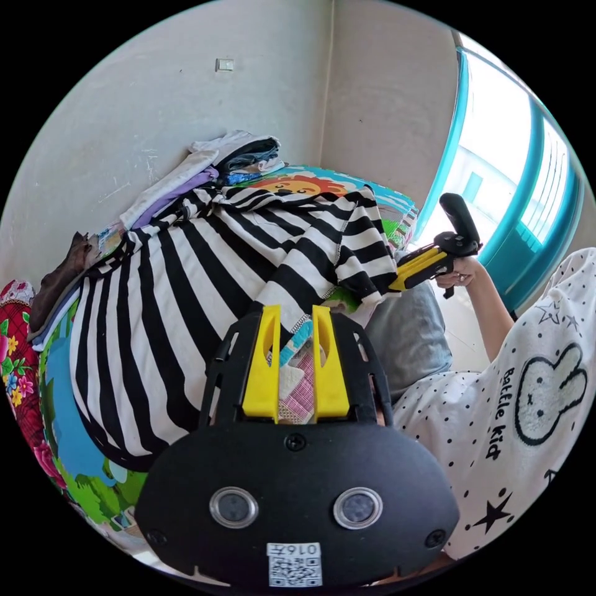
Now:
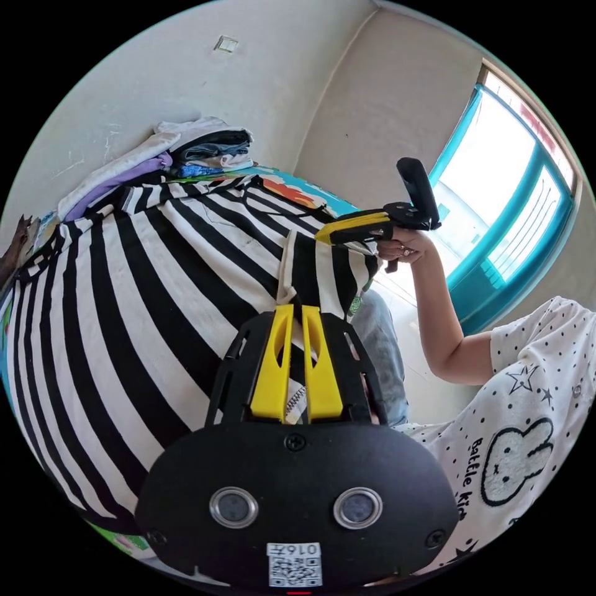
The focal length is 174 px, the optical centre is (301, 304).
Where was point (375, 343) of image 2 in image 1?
[414, 302]
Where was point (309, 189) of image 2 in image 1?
[338, 177]
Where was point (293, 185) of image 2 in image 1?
[324, 177]
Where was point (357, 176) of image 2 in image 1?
[382, 156]
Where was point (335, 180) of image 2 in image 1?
[362, 164]
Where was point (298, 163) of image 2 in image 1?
[323, 155]
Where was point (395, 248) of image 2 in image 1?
moved
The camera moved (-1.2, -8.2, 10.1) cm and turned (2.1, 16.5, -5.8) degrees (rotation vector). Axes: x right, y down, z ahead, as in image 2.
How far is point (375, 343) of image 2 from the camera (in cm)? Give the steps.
Same point in image 1: (414, 302)
Lens distortion: too large to triangulate
Depth by eye ~ 48.0 cm
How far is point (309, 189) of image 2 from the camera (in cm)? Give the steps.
Same point in image 1: (338, 177)
Lens distortion: too large to triangulate
Depth by eye ~ 81.1 cm
